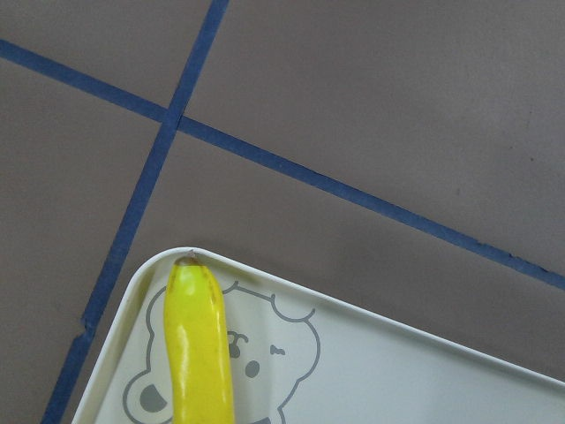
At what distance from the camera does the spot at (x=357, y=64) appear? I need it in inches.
11.2in
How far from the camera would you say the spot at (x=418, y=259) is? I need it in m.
0.291m
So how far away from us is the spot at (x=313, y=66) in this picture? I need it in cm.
27.7cm
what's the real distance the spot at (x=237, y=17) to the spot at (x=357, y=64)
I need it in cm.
8.7cm
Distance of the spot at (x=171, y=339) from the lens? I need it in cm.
21.9cm
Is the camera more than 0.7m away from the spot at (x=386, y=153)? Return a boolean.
false
